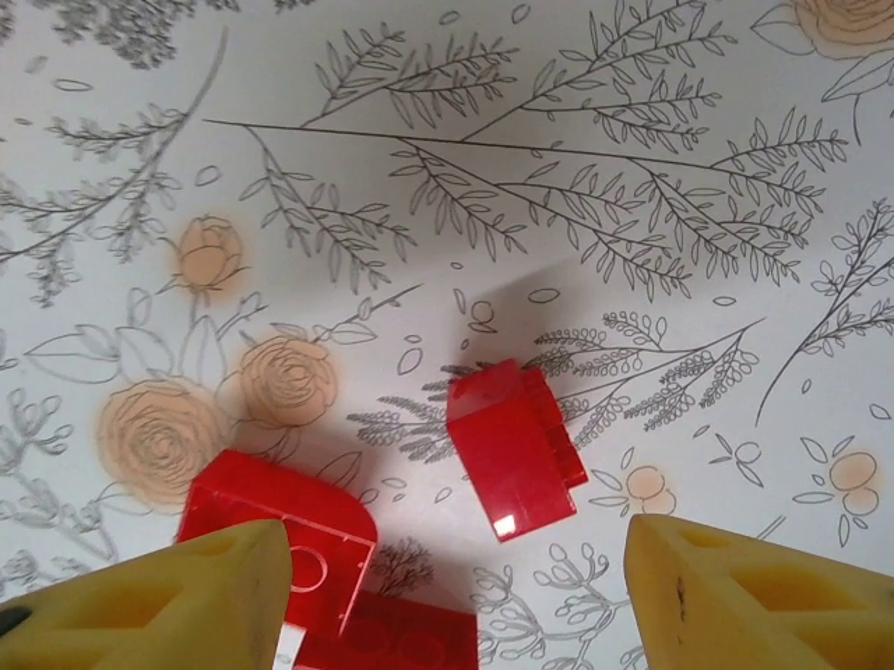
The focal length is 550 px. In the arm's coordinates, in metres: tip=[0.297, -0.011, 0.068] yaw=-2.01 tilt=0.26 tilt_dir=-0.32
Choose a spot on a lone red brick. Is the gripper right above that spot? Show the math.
Lone red brick: pixel (510, 450)
Spot straight below the gripper: (460, 461)
Offset right in the image: about 0.012 m
Offset up in the image: about 0.003 m
Image right, in the arm's axes = (cos(yaw), sin(yaw)) = (cos(-2.01), sin(-2.01)) = (-0.425, -0.905)
Image up, in the arm's axes = (-sin(yaw), cos(yaw)) = (0.905, -0.425)
Move = offset right * image right + offset up * image up = 0.012 * (-0.425, -0.905) + 0.003 * (0.905, -0.425) = (-0.002, -0.012) m
Target = tip + move = (0.297, -0.011) + (-0.002, -0.012) = (0.295, -0.023) m
Length of the move = sqrt((-0.002)^2 + (-0.012)^2) = 0.012 m
Lined up (within 0.02 m)? 0.012 < 0.02, so yes
